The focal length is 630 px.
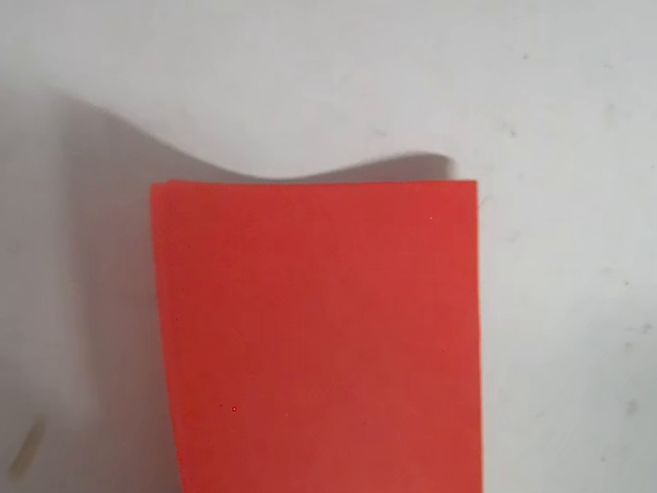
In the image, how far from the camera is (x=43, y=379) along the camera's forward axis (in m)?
0.081

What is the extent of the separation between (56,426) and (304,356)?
0.130 ft

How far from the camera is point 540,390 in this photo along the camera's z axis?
0.450 feet

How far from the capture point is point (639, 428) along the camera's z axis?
0.516ft

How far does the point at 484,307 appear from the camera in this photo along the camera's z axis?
0.128 meters

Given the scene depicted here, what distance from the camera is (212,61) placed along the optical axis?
0.307ft

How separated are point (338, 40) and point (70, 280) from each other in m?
0.057

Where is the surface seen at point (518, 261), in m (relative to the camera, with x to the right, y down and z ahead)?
(0.037, 0.003, 0.133)

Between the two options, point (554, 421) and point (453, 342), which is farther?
point (554, 421)

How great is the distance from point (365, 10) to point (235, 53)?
0.027 meters

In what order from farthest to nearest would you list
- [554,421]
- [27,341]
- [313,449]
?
[554,421] > [313,449] > [27,341]

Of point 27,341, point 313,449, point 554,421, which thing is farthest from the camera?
point 554,421

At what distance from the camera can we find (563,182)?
141 mm

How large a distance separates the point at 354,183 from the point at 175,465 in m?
0.052

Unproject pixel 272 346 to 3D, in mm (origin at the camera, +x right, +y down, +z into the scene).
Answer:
(-10, 15, 99)

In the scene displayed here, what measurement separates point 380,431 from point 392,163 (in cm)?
4.4

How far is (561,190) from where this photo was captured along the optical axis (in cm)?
14.0

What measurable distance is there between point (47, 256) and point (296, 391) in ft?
0.145

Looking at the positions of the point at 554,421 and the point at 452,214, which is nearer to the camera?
the point at 452,214

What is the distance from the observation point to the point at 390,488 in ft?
0.371

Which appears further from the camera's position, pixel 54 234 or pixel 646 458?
pixel 646 458

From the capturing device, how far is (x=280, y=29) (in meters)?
0.100

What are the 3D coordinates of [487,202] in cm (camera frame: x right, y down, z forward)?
(2.9, -0.8, 12.8)
